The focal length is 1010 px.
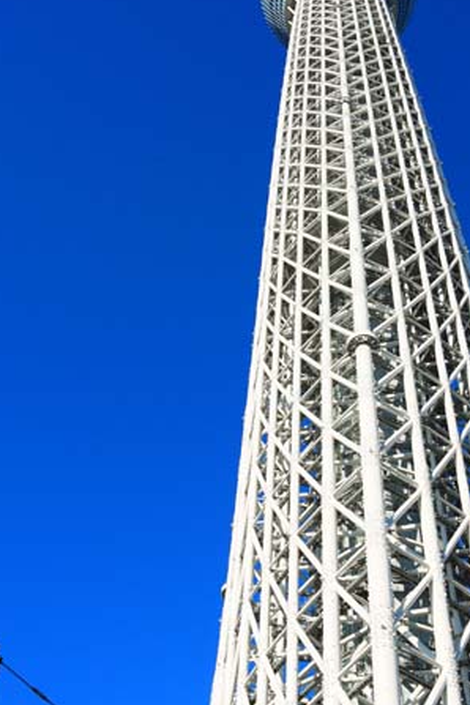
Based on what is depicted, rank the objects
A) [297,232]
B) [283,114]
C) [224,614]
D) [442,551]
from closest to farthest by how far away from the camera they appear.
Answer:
1. [442,551]
2. [224,614]
3. [297,232]
4. [283,114]

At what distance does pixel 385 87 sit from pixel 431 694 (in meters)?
31.3

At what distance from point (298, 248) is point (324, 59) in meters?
15.3

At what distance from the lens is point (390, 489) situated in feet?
106

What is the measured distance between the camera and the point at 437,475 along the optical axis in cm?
3057

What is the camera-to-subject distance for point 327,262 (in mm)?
38255

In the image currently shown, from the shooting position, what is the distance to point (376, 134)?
4453 centimetres

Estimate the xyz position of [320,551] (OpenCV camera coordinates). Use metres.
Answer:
(2.82, 6.52, 32.70)

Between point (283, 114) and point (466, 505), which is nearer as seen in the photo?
point (466, 505)

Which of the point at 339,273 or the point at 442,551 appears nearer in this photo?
the point at 442,551

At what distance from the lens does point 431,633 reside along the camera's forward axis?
30.7 metres

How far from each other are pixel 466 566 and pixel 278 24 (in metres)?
41.5

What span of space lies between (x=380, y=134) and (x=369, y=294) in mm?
11340

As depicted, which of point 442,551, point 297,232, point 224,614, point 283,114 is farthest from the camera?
point 283,114

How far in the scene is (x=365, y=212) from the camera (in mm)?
40533

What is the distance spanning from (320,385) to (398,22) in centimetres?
3525

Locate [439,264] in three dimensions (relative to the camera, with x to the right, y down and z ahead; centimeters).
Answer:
(782, -335, 3865)

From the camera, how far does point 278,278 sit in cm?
4035

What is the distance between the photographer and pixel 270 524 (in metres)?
32.9

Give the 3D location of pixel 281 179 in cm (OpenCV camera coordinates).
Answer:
(210, -747, 4505)

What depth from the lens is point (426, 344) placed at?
3451 centimetres

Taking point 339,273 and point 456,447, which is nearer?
point 456,447

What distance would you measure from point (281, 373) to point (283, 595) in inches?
365
